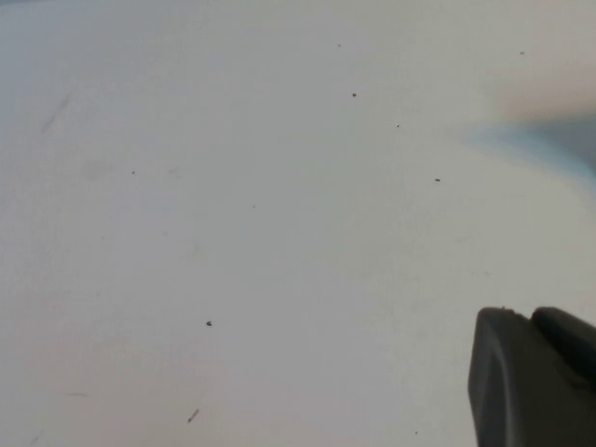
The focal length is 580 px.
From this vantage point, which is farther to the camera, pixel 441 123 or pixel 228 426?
pixel 441 123

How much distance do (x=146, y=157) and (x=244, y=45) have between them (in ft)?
0.431

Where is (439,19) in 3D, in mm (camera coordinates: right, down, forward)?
(106, -152, 438)

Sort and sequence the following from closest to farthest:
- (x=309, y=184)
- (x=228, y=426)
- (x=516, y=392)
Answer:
1. (x=516, y=392)
2. (x=228, y=426)
3. (x=309, y=184)

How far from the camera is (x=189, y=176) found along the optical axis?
0.355m

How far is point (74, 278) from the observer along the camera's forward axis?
0.315 meters

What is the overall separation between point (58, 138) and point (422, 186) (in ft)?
0.796

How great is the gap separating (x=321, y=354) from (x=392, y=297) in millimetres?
45

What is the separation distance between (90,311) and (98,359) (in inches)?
1.18

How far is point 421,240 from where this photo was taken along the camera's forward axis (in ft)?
0.982

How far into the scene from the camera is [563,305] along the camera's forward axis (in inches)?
10.23

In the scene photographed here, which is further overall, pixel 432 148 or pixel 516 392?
pixel 432 148

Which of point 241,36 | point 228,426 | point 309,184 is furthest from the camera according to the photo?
point 241,36

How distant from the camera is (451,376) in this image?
0.245 meters

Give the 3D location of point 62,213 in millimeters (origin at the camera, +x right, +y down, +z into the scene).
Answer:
(-139, -6, 347)

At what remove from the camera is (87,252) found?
325 mm

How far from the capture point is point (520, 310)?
0.857 ft

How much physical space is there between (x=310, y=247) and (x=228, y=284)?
47mm

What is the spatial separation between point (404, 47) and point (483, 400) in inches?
13.95

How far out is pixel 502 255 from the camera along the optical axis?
0.285 metres

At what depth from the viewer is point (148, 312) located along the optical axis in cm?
29.3

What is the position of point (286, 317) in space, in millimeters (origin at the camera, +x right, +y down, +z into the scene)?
(-5, 45, 279)
